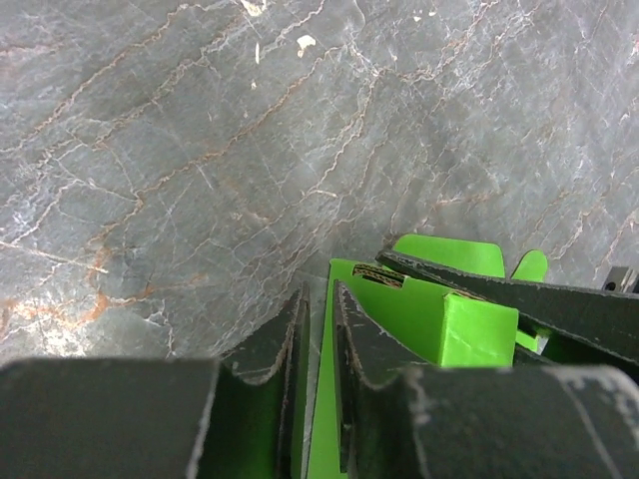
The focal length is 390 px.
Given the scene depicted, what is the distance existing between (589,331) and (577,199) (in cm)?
19.0

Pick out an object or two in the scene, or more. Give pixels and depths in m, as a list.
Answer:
- box (419, 320): 0.115 m

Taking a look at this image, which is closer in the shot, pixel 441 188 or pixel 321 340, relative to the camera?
pixel 321 340

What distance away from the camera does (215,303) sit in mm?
156

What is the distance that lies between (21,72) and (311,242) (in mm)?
117

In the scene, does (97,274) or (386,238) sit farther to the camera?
(386,238)

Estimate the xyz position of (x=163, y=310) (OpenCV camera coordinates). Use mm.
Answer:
(-61, 27, 147)

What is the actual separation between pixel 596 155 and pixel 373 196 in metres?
0.185

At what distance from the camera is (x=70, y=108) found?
0.429 feet

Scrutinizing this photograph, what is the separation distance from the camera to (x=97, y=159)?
0.443 feet

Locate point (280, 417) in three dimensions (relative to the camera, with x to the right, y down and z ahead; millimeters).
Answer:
(-10, 37, 82)

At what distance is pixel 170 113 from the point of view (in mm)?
145

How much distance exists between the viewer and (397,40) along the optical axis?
0.188 metres

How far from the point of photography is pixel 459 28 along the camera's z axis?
0.672ft

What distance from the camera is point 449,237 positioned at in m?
0.209

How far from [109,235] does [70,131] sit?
3.7 cm

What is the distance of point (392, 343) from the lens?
0.088 metres
